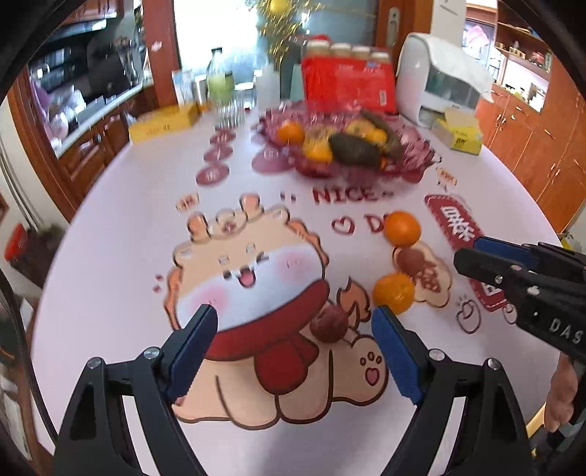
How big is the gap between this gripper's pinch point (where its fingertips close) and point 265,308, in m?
0.081

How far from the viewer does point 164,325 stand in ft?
0.620

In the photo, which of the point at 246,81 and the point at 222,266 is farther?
the point at 246,81

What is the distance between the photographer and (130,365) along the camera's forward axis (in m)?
0.059

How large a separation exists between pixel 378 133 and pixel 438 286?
23.4cm

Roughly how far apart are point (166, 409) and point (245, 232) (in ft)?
0.737

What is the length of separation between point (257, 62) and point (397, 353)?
0.750 meters

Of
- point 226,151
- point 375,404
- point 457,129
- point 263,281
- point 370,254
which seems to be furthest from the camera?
point 457,129

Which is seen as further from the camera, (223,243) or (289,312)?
(223,243)

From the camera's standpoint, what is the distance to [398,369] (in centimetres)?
7.6

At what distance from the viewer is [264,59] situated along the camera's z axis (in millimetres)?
497

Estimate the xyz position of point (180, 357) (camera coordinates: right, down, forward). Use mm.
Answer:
(-42, 41, 70)

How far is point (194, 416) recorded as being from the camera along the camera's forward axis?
0.140 m

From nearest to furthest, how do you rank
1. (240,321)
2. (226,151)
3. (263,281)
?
(240,321), (263,281), (226,151)

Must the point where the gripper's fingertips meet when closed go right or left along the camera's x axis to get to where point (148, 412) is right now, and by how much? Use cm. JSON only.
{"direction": "left", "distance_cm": 4.1}

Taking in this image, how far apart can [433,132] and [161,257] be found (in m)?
0.700

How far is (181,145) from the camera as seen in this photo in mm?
405

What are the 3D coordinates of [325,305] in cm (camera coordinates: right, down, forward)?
(3.2, 5.4, 20.8)

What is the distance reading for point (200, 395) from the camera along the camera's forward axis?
0.501ft

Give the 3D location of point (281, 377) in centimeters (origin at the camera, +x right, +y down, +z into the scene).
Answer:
(-0.9, 10.8, 16.7)

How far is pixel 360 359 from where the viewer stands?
0.576ft

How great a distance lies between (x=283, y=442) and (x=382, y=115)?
1.665 feet

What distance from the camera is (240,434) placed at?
135 mm

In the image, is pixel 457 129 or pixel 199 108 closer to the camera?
pixel 457 129

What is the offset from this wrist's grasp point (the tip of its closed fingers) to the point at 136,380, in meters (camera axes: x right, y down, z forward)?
(-0.052, 0.010, -0.078)

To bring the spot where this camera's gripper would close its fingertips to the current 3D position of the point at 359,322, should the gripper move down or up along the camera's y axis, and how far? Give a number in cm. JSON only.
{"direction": "down", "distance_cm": 3.5}

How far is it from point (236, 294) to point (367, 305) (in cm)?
12.9
